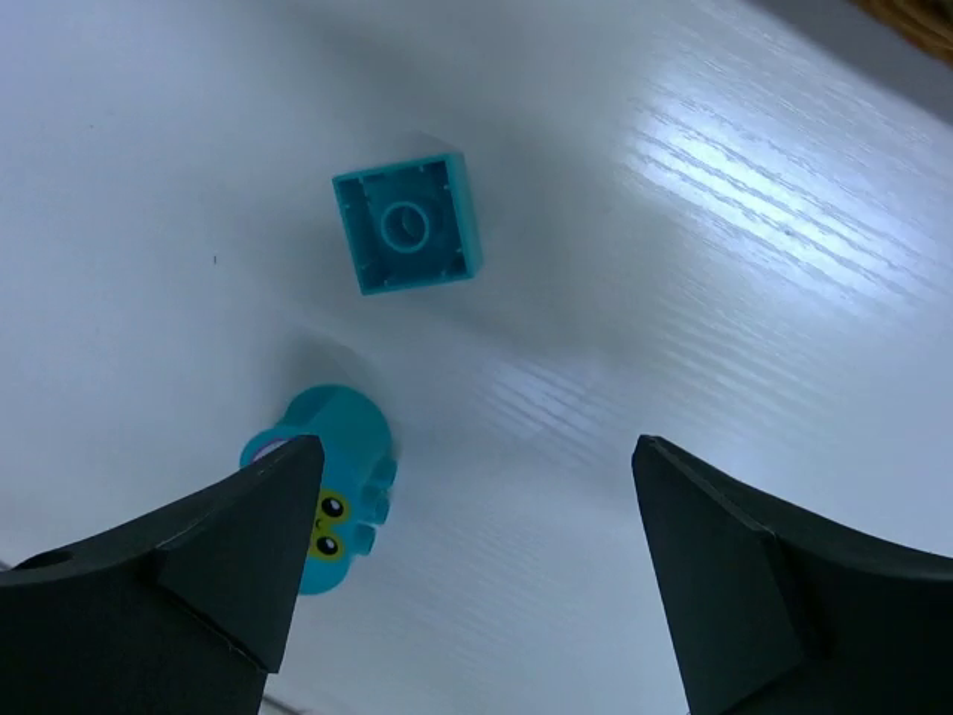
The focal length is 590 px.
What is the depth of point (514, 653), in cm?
22.7
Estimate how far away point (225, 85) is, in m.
0.164
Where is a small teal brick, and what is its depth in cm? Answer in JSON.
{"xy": [408, 216], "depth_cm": 15.2}
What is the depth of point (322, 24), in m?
0.155
